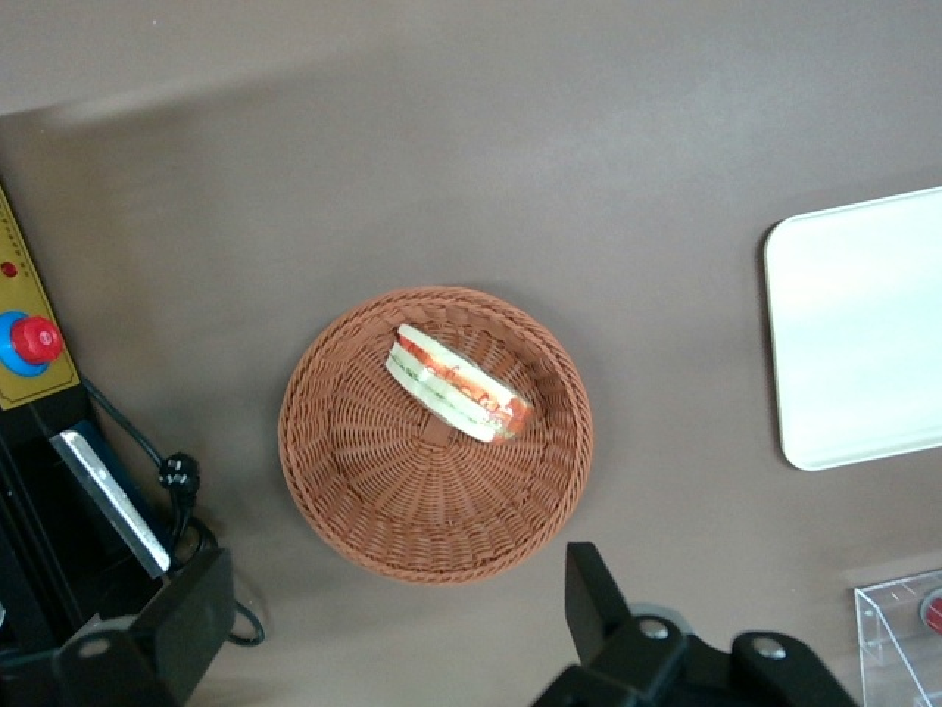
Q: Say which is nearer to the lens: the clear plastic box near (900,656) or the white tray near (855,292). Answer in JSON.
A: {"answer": "white tray"}
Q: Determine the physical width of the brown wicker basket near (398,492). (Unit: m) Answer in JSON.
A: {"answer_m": 0.293}
